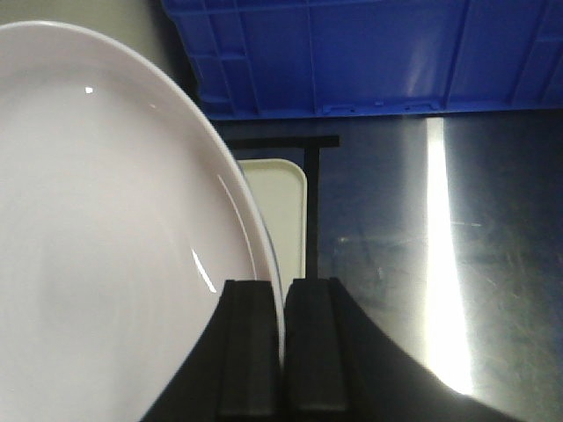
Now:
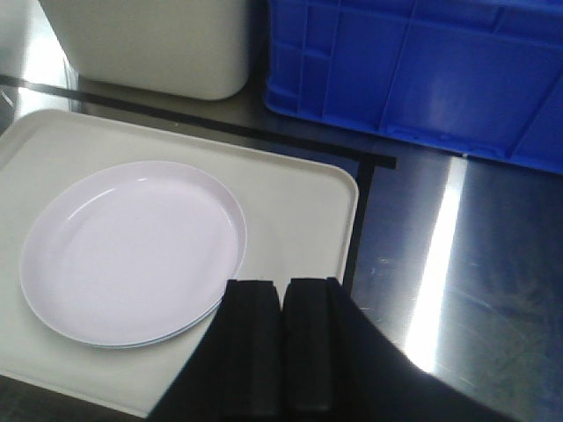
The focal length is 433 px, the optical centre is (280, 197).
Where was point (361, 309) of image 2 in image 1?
hidden
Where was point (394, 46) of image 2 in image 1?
[301, 29]
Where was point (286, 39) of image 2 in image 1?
[199, 49]
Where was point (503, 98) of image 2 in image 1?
[421, 52]
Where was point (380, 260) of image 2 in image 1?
[340, 240]
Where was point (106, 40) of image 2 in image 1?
hidden
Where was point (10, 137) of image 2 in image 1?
out of view
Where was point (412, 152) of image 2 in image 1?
[353, 125]
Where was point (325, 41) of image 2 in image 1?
[235, 42]
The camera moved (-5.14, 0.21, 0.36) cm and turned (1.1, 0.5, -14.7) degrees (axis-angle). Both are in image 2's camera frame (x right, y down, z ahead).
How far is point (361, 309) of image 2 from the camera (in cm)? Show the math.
In image 1: hidden, so can't triangulate
Estimated depth ≈ 36.2 cm
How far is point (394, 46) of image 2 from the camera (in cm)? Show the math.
In image 1: (301, 29)
Lens distortion: small
Corrected for the turn = (301, 29) rotated by (-1.1, -0.5, 14.7) degrees = (338, 49)
Shift in x = 338 − 394 = -56 px
Pixels from centre = 338 − 280 = 58 px
Depth = (focal length × move right − pixels from centre × move ahead) / shift = (433 × (-5.14) − 58 × 0.36) / (-56) = (-2225.62 − 20.88) / (-56) = -2246.5 / (-56) = 40.1 cm
